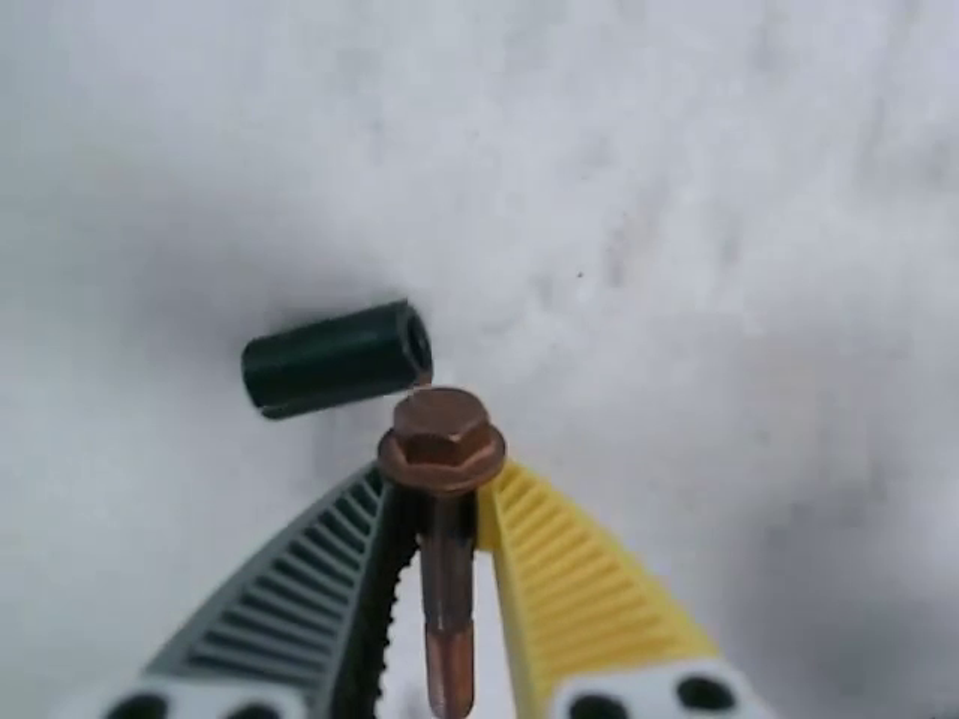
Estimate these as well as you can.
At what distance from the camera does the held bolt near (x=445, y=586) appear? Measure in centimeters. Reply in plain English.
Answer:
In camera coordinates, the held bolt near (x=445, y=586) has a depth of 12.3cm.
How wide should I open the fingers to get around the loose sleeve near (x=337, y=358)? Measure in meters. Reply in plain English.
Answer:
The true width of the loose sleeve near (x=337, y=358) is 0.018m.
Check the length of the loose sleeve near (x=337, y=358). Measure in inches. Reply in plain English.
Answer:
Measured end to end, the loose sleeve near (x=337, y=358) is approximately 1.5in.
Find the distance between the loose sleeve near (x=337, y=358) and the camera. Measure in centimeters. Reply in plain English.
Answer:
The z-distance from the camera to the loose sleeve near (x=337, y=358) is 13.4cm.
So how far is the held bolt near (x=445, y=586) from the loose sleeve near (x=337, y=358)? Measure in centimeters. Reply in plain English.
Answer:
From the held bolt near (x=445, y=586) to the loose sleeve near (x=337, y=358) it is 4.8cm.
